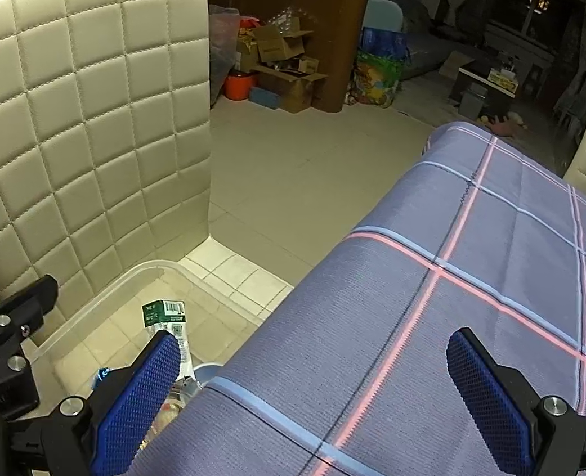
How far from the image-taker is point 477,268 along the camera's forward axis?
10.22 inches

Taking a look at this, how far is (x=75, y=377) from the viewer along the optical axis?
1.366 ft

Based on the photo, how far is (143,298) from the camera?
1.336 ft

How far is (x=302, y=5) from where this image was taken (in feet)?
6.157

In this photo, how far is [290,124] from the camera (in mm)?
2032

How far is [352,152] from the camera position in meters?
1.895

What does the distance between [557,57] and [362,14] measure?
13.960 feet

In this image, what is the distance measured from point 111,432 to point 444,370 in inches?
7.47

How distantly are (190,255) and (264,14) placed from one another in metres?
2.107

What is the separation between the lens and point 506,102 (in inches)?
101.00

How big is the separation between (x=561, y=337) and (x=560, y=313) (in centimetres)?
2.9

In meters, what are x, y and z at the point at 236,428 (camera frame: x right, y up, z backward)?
(-0.029, -0.095, -0.154)

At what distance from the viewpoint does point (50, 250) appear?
35.5cm

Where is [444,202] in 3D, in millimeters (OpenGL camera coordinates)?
(150, 36, -321)

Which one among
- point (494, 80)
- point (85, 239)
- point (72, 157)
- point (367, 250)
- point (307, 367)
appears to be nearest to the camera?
point (307, 367)

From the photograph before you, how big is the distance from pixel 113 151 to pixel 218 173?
1.231m

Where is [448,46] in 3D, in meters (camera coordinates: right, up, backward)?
(1.988, 2.525, -3.704)

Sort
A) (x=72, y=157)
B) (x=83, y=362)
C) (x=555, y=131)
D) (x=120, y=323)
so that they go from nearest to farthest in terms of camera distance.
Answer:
1. (x=72, y=157)
2. (x=83, y=362)
3. (x=120, y=323)
4. (x=555, y=131)

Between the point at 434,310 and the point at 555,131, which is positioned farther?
the point at 555,131

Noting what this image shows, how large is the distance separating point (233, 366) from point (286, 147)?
5.711ft

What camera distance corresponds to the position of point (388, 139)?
82.43 inches

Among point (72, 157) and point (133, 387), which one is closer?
point (133, 387)

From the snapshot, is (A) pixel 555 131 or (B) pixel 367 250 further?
(A) pixel 555 131
